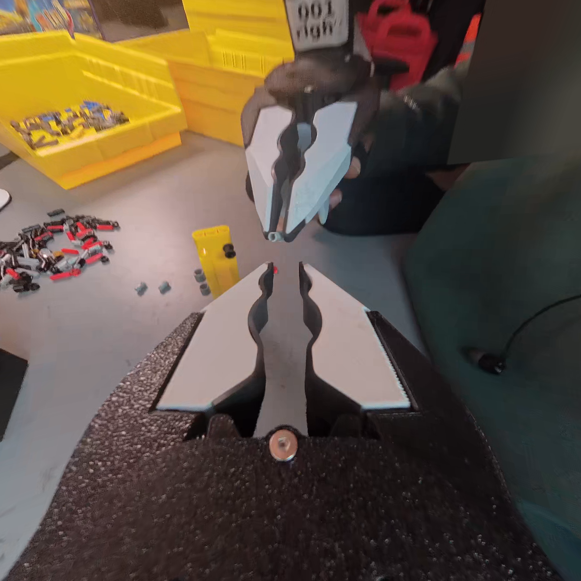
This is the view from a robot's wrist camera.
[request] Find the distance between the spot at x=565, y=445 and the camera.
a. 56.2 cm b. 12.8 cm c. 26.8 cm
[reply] b
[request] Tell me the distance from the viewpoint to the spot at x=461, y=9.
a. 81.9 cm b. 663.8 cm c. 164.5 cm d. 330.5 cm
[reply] a
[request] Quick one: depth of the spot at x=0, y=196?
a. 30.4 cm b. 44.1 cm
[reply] a
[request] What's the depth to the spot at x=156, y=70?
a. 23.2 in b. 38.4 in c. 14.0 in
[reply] c
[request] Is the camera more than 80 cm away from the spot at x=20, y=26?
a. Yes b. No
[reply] b
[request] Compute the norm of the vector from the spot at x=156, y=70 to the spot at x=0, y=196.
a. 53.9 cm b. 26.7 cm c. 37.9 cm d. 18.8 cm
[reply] b
